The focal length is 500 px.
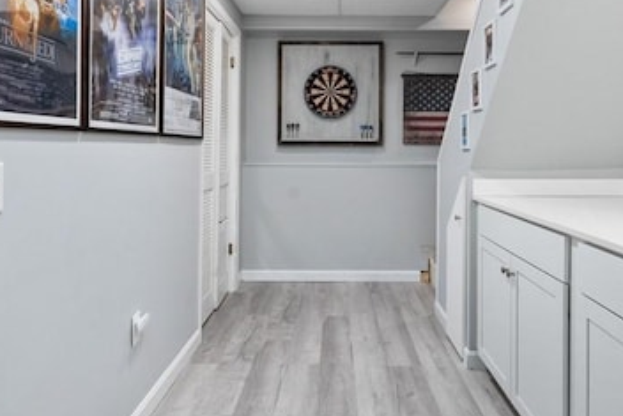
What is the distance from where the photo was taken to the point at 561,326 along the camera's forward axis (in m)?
1.61

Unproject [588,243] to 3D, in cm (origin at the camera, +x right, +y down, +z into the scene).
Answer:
(81, 10, 143)

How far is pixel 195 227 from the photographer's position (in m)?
2.82

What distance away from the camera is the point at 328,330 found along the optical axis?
10.5 feet

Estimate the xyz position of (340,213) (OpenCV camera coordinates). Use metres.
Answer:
(0.26, 0.03, 4.34)

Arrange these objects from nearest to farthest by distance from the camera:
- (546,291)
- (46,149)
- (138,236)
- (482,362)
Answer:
(46,149) → (546,291) → (138,236) → (482,362)

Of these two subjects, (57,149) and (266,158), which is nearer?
(57,149)

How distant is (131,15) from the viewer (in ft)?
5.93

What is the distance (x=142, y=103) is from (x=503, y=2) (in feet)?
4.85

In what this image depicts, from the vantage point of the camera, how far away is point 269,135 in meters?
4.30

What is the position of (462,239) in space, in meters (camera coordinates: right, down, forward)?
(0.80, 0.16, 2.64)

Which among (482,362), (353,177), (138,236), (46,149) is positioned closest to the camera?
(46,149)

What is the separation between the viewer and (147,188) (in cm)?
212

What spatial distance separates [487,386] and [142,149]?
1874 mm

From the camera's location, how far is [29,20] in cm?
122

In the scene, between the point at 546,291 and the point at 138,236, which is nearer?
the point at 546,291

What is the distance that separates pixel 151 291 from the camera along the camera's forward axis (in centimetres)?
222

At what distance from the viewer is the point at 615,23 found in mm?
1739

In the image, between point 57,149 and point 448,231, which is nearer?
point 57,149

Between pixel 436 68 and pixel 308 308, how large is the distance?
2.25 meters

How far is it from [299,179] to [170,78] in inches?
84.9

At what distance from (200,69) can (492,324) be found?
1.96 metres

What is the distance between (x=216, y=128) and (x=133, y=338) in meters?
1.80
